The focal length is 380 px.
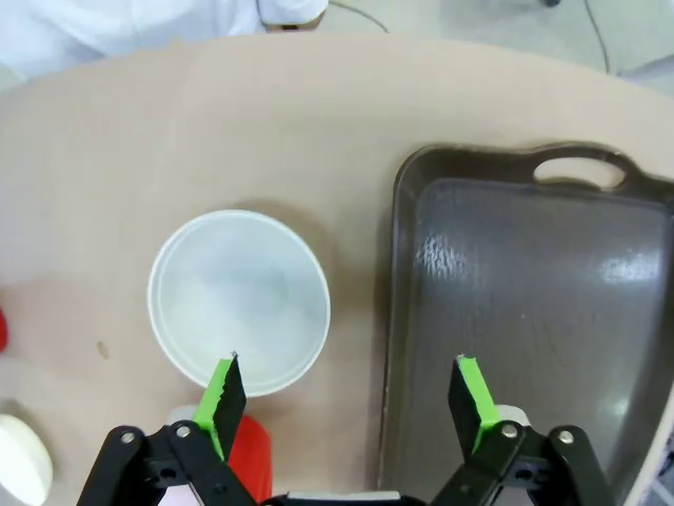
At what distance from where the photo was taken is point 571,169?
24.7cm

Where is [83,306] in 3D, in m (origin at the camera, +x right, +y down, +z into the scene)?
(-0.217, 0.037, 0.269)

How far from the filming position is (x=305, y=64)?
24.0 cm

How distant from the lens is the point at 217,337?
271 mm

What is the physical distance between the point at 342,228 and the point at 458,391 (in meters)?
0.158

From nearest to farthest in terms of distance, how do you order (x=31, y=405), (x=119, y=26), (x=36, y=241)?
(x=119, y=26), (x=36, y=241), (x=31, y=405)

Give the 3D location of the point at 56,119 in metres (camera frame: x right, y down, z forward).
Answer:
(-0.242, -0.120, 0.243)

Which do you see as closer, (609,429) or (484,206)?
(484,206)

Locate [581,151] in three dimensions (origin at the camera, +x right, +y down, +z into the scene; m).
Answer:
(0.160, -0.073, 0.213)

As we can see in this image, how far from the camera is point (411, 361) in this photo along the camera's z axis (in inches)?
10.58

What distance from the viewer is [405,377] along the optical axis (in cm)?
27.0

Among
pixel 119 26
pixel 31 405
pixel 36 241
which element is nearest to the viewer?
pixel 119 26

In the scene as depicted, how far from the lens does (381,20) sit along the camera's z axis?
3.593 ft

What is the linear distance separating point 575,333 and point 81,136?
0.429m

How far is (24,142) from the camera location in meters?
0.245

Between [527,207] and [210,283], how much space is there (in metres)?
0.234

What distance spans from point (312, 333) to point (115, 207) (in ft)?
0.586

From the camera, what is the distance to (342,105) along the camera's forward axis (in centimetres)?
24.5

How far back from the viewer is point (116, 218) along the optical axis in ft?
0.845

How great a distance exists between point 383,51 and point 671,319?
0.343 m

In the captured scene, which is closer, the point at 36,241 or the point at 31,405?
the point at 36,241

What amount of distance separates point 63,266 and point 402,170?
0.921ft

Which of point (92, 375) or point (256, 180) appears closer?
point (256, 180)
